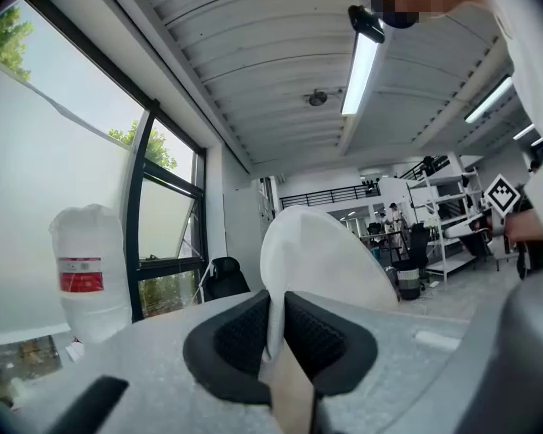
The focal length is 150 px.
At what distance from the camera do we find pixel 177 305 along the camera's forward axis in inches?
47.15

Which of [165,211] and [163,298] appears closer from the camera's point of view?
[163,298]

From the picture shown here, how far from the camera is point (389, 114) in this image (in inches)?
72.02

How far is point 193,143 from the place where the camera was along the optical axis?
5.805 feet

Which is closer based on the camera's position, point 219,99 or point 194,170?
point 219,99

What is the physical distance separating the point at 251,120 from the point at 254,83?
606 millimetres

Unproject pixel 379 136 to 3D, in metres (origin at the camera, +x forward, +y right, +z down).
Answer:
(2.429, 2.176, -1.642)

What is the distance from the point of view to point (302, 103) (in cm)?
172.4

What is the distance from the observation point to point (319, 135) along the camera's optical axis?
7.995ft

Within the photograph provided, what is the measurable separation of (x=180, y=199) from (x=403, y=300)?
3.364 metres

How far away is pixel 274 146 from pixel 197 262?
230.7 centimetres

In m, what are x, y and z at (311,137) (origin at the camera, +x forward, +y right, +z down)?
(2.485, 0.715, -1.442)

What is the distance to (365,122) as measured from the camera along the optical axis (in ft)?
6.813

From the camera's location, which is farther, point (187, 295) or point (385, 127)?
point (385, 127)

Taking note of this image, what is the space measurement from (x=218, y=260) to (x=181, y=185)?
35.43 inches

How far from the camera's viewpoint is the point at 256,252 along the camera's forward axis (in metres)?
1.606

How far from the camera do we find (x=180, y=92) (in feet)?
3.502

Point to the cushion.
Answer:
(321, 260)
